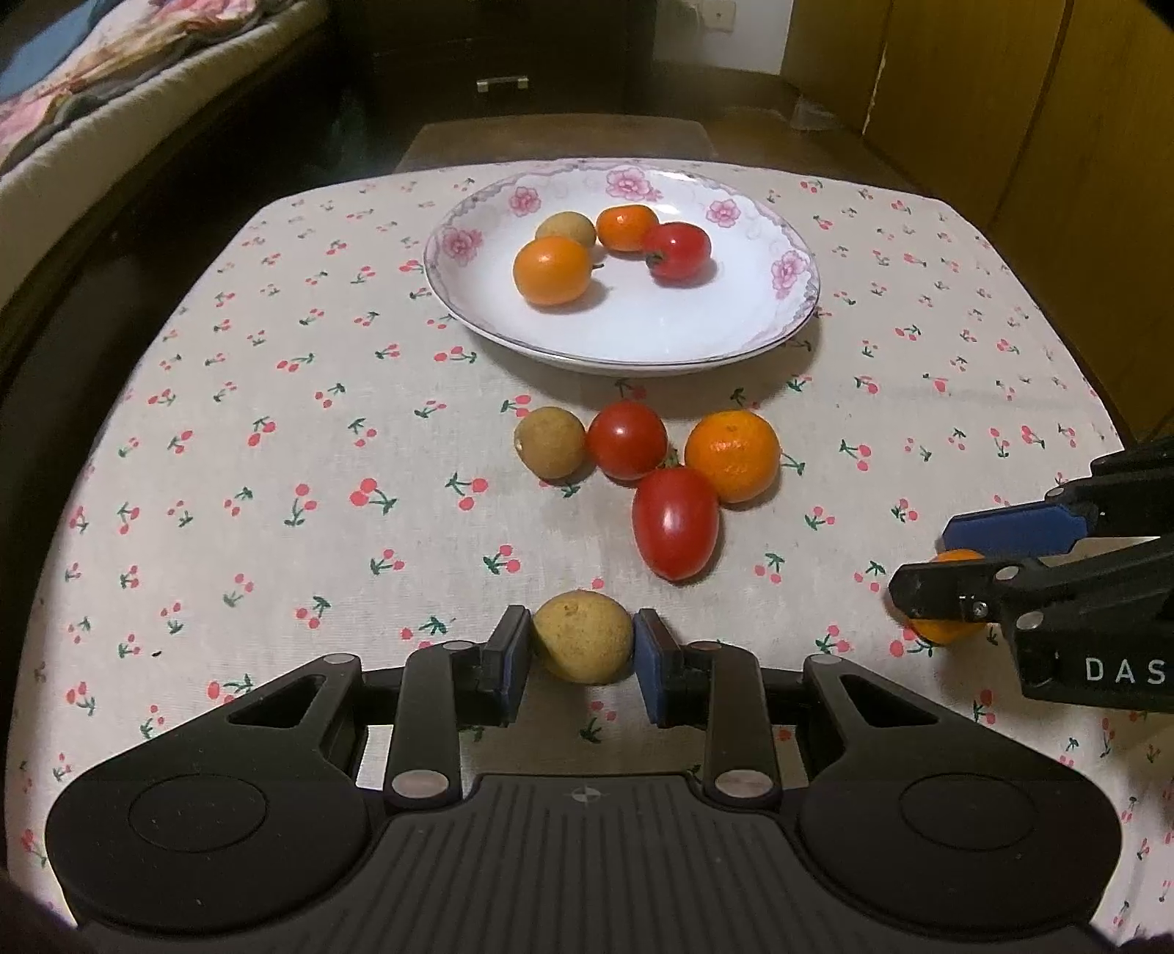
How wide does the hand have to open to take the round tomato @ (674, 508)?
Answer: Approx. 28 mm.
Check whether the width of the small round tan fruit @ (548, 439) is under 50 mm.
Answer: Yes.
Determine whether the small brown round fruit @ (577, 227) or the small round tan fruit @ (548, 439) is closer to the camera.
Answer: The small round tan fruit.
